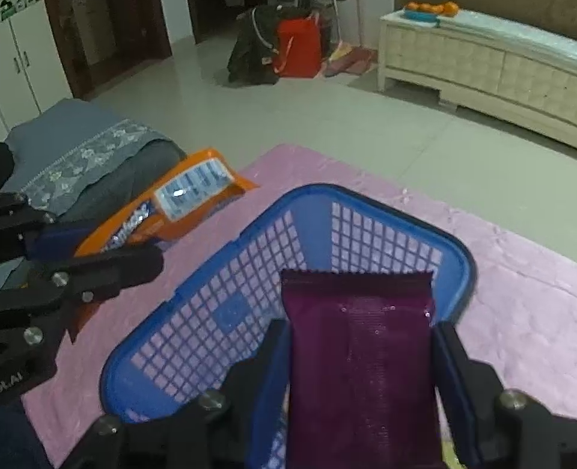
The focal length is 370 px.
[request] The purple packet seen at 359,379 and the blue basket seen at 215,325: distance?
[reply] ~0.229 m.
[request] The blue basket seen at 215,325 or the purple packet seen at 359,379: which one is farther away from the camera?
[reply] The blue basket.
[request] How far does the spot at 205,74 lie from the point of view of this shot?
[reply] ~2.170 m.
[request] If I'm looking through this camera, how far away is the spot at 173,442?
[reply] ~0.067 m.
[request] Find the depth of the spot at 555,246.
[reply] ~0.894 m.
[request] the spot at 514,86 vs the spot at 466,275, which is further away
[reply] The spot at 514,86.
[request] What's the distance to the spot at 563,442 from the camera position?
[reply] ~0.055 m.
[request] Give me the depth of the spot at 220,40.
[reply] ~2.690 m.
